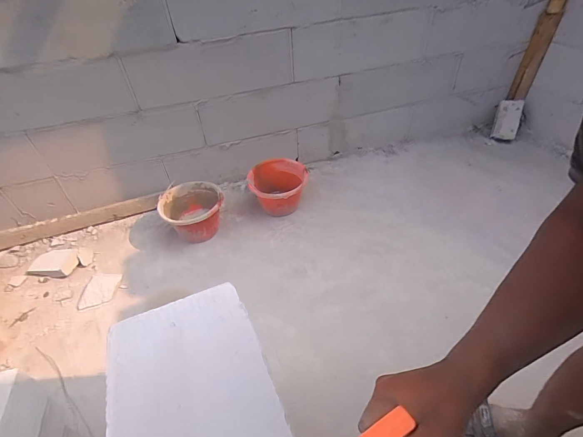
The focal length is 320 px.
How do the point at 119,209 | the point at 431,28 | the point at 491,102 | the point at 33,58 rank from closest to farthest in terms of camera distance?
1. the point at 33,58
2. the point at 431,28
3. the point at 119,209
4. the point at 491,102

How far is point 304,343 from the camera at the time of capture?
950 millimetres

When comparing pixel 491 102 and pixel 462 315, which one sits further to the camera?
pixel 491 102

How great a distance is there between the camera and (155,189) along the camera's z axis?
1439mm

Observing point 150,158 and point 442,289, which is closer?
point 442,289

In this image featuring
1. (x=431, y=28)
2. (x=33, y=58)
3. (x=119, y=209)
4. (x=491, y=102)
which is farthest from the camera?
(x=491, y=102)

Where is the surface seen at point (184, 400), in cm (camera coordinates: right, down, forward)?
(-13.3, 22.6, 39.5)

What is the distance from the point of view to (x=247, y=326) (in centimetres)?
45.4

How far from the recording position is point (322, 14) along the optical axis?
3.312ft

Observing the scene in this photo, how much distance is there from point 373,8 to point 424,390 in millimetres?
1134

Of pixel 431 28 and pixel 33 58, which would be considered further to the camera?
pixel 431 28

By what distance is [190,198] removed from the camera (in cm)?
128.7

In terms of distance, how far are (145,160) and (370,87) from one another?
98.4 centimetres

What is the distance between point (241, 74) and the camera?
1.248 m

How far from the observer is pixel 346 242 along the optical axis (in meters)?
1.230

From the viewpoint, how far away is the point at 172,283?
1.096m

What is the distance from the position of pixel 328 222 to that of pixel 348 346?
0.514 m

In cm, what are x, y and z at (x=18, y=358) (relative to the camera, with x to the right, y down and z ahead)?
(-79.9, 41.2, 92.9)

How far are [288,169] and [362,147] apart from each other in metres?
0.431

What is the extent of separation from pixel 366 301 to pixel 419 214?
481mm

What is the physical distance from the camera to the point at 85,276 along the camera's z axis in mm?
1140

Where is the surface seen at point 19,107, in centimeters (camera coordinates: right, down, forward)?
(-96.5, -39.4, 112.6)

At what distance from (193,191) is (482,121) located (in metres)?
1.398
